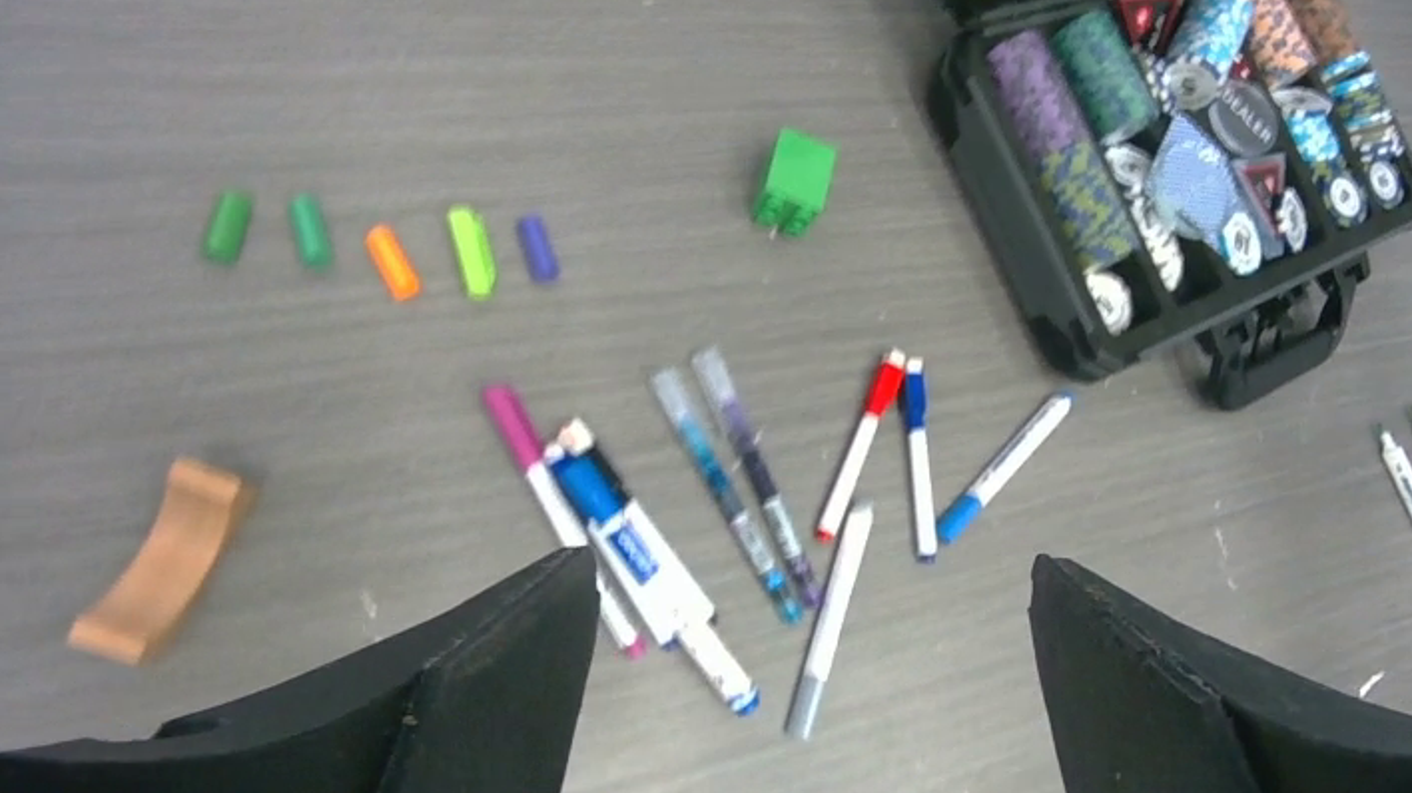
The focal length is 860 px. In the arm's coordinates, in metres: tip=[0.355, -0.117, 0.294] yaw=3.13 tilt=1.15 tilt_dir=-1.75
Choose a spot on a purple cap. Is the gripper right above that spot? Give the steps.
Purple cap: pixel (505, 409)
Going straight down, the gripper lands at: (611, 639)
Gap right in the picture ≈ -0.055 m
Gap up in the picture ≈ 0.103 m
Picture right, in the arm's axes = (cos(yaw), sin(yaw)) = (cos(3.13), sin(3.13)) = (-1.000, 0.012)
Picture up, in the arm's axes = (-sin(yaw), cos(yaw)) = (-0.012, -1.000)
Move = gap right × picture right + gap up × picture up = -0.055 × (-1.000, 0.012) + 0.103 × (-0.012, -1.000) = (0.054, -0.104) m
New position = tip + move = (0.355, -0.117) + (0.054, -0.104) = (0.409, -0.221) m
Length of the move = √(0.054² + (-0.104)²) = 0.117 m
Lined up (within 0.02 m)? 0.117 ≥ 0.02, so no
